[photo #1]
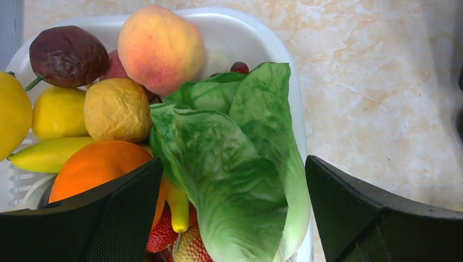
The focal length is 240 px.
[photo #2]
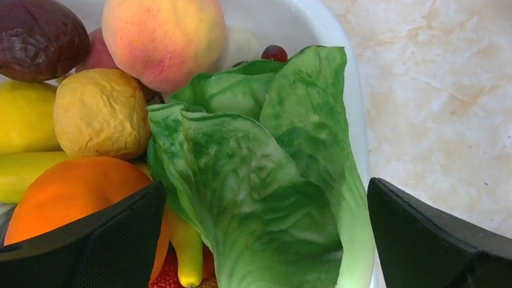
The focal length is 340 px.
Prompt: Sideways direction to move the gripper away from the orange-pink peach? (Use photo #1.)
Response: Right.

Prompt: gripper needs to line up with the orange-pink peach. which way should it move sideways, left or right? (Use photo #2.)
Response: Left.

